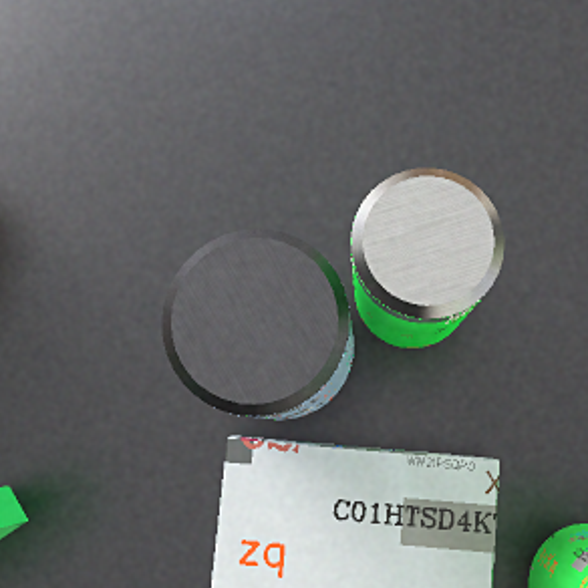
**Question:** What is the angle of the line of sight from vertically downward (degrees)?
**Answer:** 9

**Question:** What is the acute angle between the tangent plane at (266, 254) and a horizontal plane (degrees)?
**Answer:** 0

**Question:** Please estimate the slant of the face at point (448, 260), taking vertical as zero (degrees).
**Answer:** 90

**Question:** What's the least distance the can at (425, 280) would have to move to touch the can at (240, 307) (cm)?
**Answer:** 0.6

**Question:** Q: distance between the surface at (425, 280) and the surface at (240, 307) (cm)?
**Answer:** 6.5

